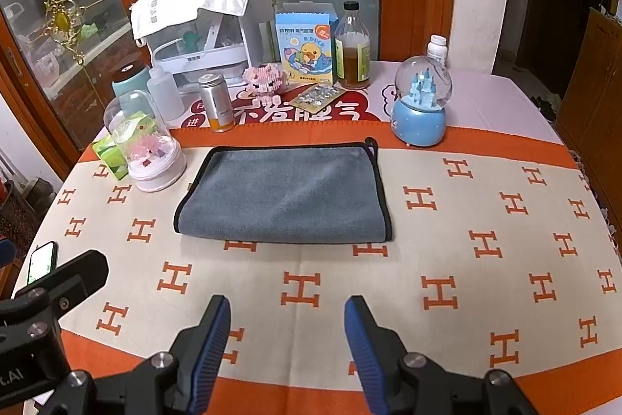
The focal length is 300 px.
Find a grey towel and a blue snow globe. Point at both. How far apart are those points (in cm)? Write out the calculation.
Grey towel: pixel (287, 193), depth ≈ 43.7 cm
Blue snow globe: pixel (423, 80), depth ≈ 40.6 cm
Gap across the image ≈ 28.6 cm
Depth gap = 43.7 - 40.6 = 3.1 cm
Straight-line distance = √(gap across the image² + depth gap²) = √(28.6² + 3.1²) = 28.8 cm
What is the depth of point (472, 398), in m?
0.064
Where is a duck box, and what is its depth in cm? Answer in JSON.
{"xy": [303, 25], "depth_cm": 52.7}
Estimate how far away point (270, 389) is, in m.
0.295
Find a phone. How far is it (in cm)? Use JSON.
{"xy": [45, 255], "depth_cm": 43.2}
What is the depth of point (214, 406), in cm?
28.7
